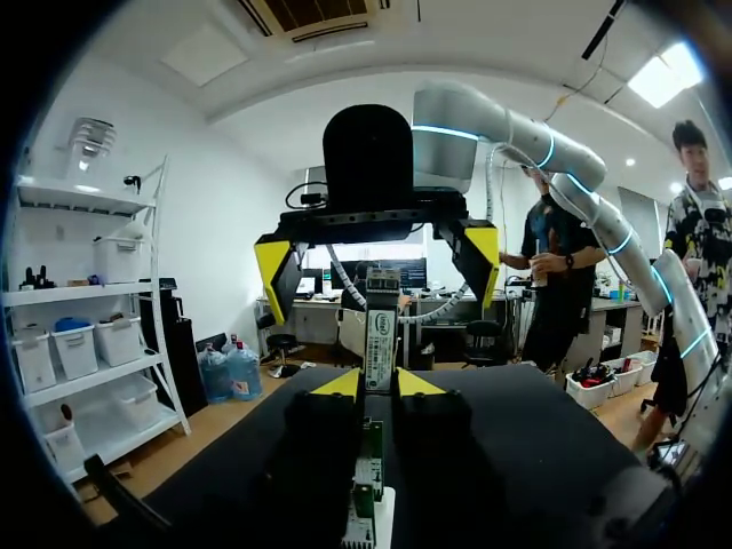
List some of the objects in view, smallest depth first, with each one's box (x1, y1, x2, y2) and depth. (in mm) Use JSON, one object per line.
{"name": "black computer tower", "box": [140, 279, 207, 416], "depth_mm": 1225}
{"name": "office chair", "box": [463, 320, 506, 368], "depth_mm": 1736}
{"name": "black stool", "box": [266, 334, 300, 377], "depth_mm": 2120}
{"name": "computer monitor", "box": [379, 258, 428, 288], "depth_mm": 2816}

